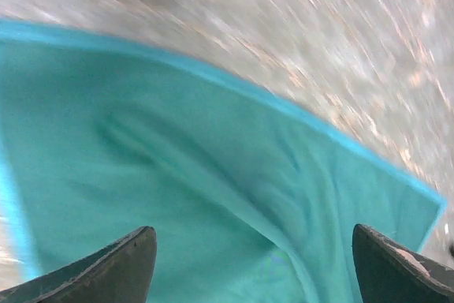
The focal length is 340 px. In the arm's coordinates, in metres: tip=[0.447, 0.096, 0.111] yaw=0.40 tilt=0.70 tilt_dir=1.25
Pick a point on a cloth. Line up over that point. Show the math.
Cloth: at (136, 140)
Spot straight below the gripper: (181, 169)
Error right in the image ≈ -0.027 m
Error up in the image ≈ 0.024 m
Image right, in the arm's axes = (cos(yaw), sin(yaw)) = (cos(0.40), sin(0.40)) = (0.921, 0.389)
Image up, in the arm's axes = (-sin(yaw), cos(yaw)) = (-0.389, 0.921)
Move = error right × image right + error up × image up = -0.027 × (0.921, 0.389) + 0.024 × (-0.389, 0.921) = (-0.034, 0.012) m
Target = tip + move = (0.447, 0.096) + (-0.034, 0.012) = (0.413, 0.108) m
Distance to move = √((-0.034)² + 0.012²) = 0.036 m
Lined up to begin with (within 0.02 m)? 0.036 ≥ 0.02, so no
